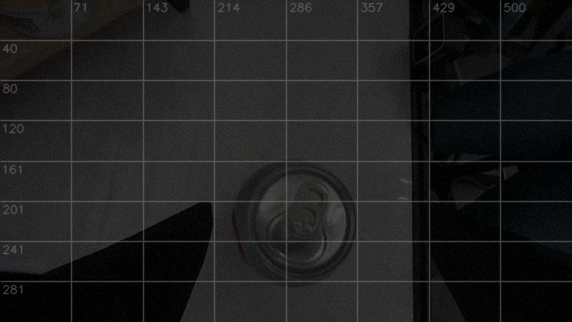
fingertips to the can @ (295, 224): 2.3 cm
